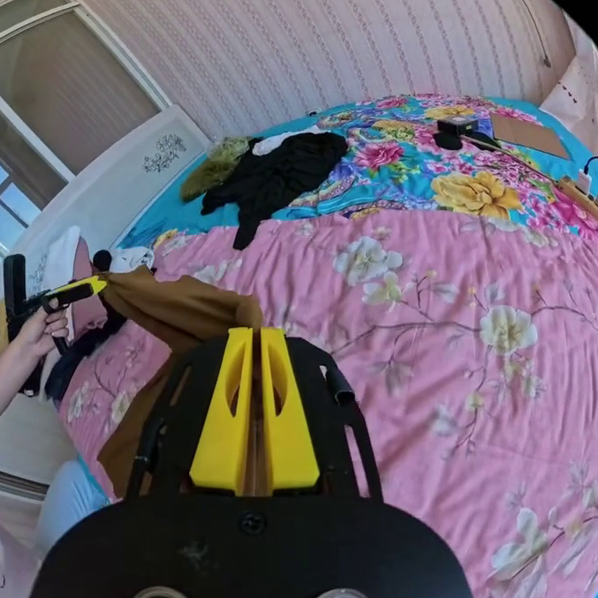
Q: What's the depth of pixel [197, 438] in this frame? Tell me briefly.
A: The depth is 6.0 cm.
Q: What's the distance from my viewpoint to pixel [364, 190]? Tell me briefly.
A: That's 63.9 cm.
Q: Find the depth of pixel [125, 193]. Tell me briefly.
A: About 119.5 cm.
